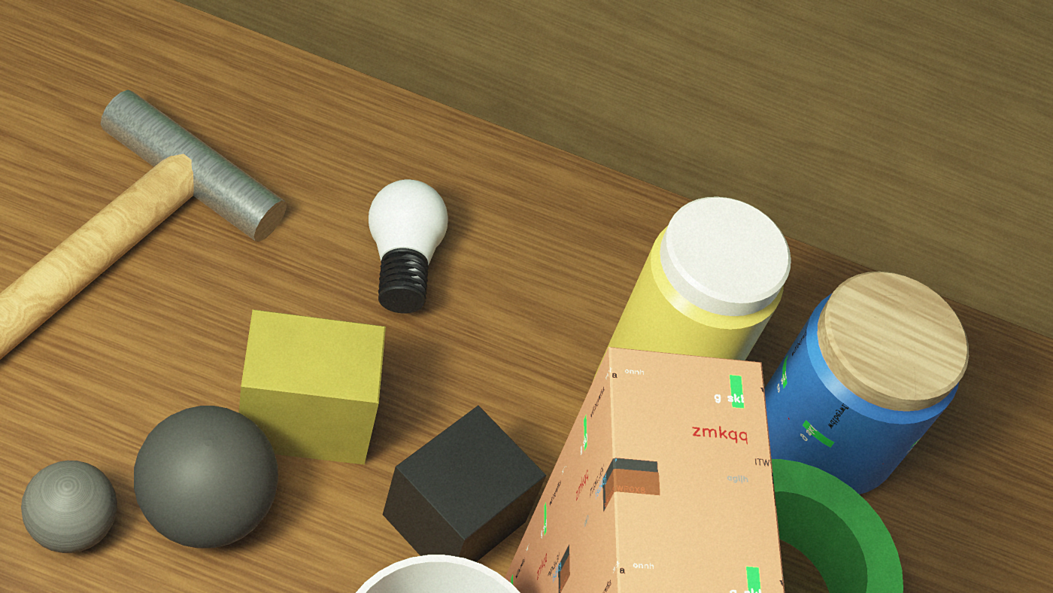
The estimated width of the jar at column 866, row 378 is 7.8 cm.
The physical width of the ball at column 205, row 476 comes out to 6.5 cm.
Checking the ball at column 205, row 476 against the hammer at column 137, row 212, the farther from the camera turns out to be the hammer.
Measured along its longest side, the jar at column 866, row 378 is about 10.9 cm.
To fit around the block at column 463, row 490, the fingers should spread 7.3 cm.
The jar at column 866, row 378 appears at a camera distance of 75.7 cm.
